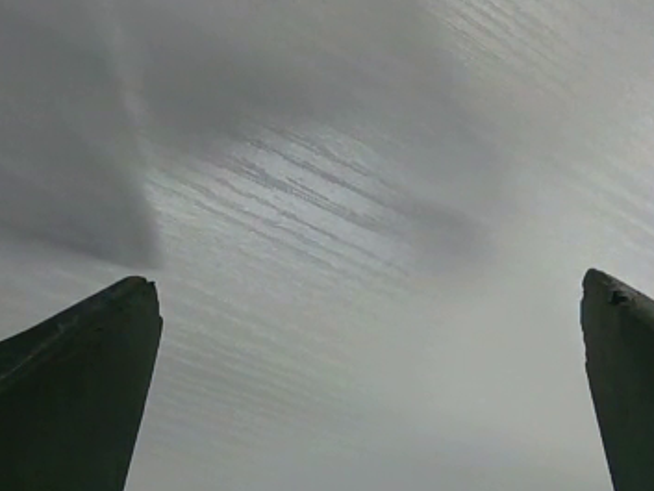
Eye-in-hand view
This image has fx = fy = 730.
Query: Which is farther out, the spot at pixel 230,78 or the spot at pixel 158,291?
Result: The spot at pixel 158,291
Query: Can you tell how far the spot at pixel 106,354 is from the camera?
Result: ~0.124 m
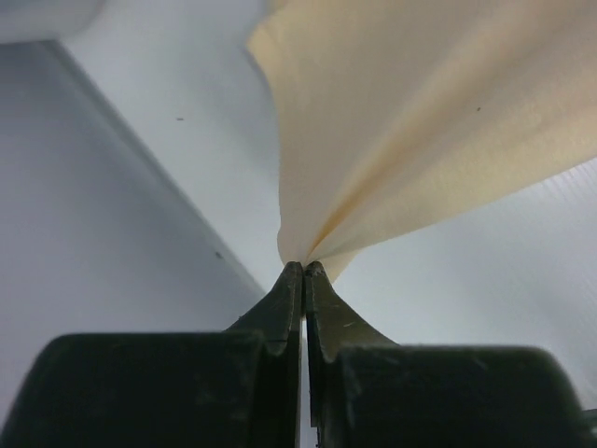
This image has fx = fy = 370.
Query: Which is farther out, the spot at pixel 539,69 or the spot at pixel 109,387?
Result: The spot at pixel 539,69
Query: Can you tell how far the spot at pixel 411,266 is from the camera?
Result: ~0.274 m
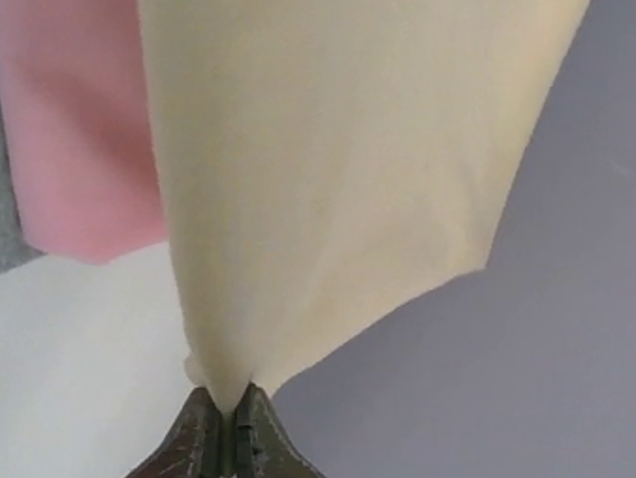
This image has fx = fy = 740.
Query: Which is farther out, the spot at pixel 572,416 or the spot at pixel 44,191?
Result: The spot at pixel 572,416
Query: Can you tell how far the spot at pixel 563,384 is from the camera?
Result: ~0.344 m
